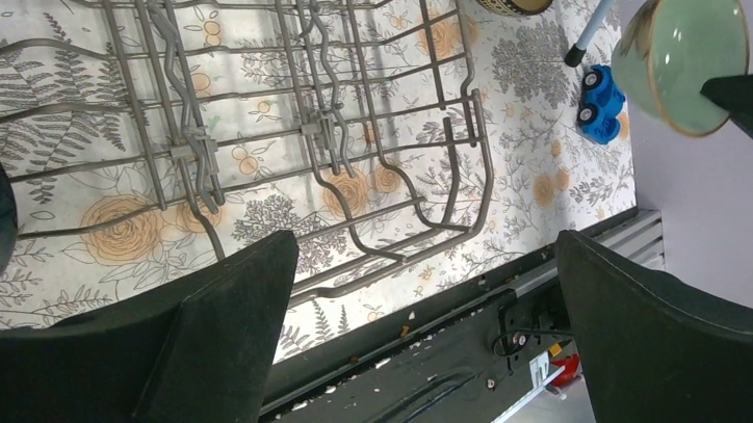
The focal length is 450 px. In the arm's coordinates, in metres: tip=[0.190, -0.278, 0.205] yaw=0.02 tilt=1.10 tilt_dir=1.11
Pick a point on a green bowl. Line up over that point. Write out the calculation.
Green bowl: at (681, 48)
Where the gripper would land: (232, 214)
Gap right in the image ~ 0.277 m
Gap up in the image ~ 0.128 m
Image right, in the arm's axes = (cos(yaw), sin(yaw)) = (cos(0.02), sin(0.02)) = (1.000, 0.020)
Image up, in the arm's axes = (-sin(yaw), cos(yaw)) = (-0.020, 1.000)
Move = gap right * image right + gap up * image up = 0.277 * (1.000, 0.020) + 0.128 * (-0.020, 1.000) = (0.274, 0.134) m
Target = tip + move = (0.190, -0.278) + (0.274, 0.134) = (0.464, -0.144) m
Distance to move = sqrt(0.274**2 + 0.134**2) = 0.305 m
Already lined up (within 0.02 m)? 0.305 >= 0.02, so no
